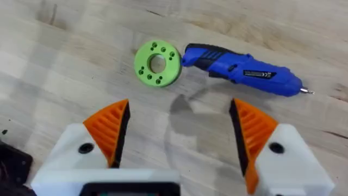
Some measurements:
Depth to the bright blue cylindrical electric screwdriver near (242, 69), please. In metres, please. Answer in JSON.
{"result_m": 0.317}
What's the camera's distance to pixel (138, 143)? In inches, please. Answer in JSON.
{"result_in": 16.0}
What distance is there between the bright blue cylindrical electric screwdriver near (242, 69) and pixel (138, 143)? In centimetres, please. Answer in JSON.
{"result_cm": 24.4}
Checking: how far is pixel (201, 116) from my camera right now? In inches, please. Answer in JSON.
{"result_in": 15.1}
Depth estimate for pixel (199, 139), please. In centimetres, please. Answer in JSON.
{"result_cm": 38.6}
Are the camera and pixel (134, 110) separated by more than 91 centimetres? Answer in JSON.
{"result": false}
